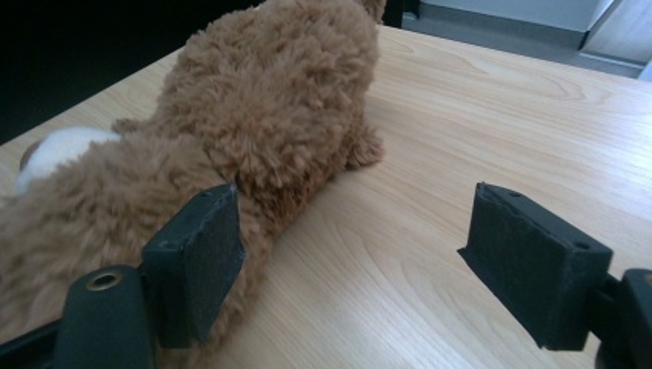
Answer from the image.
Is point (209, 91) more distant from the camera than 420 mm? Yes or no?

no

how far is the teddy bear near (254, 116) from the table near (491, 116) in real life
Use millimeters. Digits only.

219

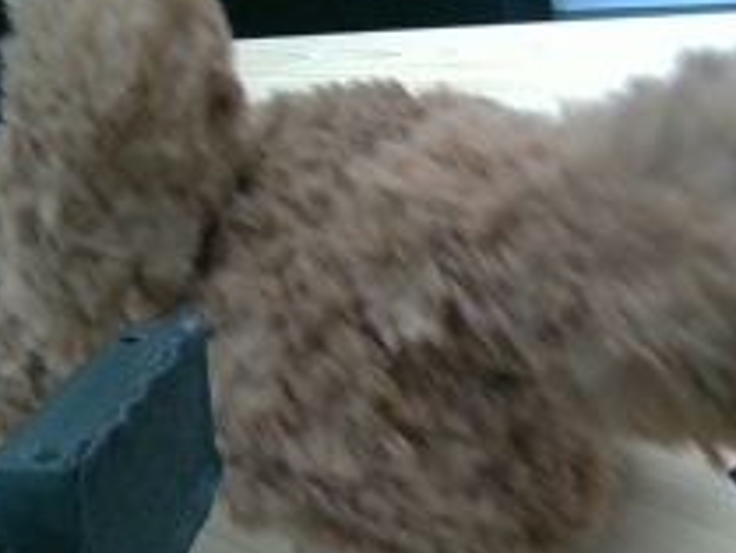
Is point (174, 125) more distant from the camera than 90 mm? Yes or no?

yes

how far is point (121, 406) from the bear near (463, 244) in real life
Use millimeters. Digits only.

83

